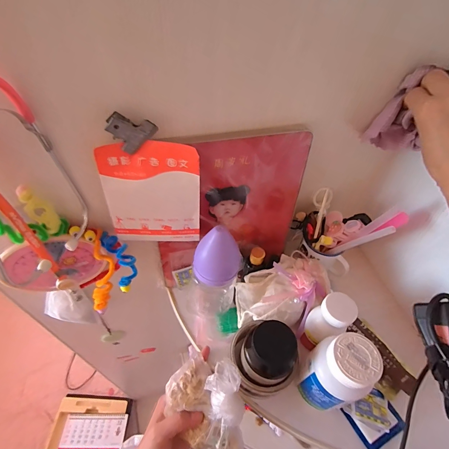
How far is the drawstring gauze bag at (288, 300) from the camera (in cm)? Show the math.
Opposite edges: (235, 291), (330, 291)
Real size ≈ 13.8 cm
Size in the image = 330 - 235 = 95 px
Focal length ≈ 290 px
Depth = focal length × real size / size in the image = 290 × 13.8 / 95 = 42.1 cm
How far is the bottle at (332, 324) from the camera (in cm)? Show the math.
Opposite edges: (303, 346), (351, 298)
Real size ≈ 8.8 cm
Size in the image = √((351 - 303)² + (346 - 298)²) = 68 px
Depth = focal length × real size / size in the image = 290 × 8.8 / 68 = 37.5 cm
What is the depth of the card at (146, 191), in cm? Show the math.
Opposite edges: (95, 162), (199, 162)
Real size ≈ 11.9 cm
Size in the image = 199 - 95 = 104 px
Depth = focal length × real size / size in the image = 290 × 11.9 / 104 = 33.2 cm
